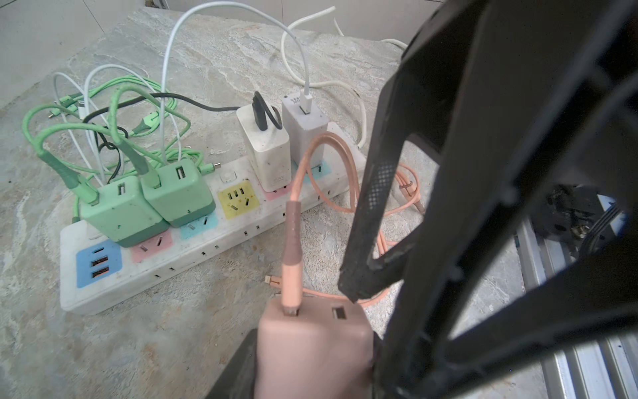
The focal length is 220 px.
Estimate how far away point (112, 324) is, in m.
0.20
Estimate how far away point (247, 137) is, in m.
0.19
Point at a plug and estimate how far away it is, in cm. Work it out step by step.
Location: (182, 200)
Endpoints: (163, 165), (191, 221)
Size in pixels = sqrt((191 - 163)^2 + (221 - 165)^2) = 63 px
Real size: about 5.1 cm
Depth = focal length * real size / size in pixels = 220 * 5.1 / 63 = 17.8 cm
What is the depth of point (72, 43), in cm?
41.9
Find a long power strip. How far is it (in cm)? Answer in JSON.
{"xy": [107, 273], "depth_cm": 18.9}
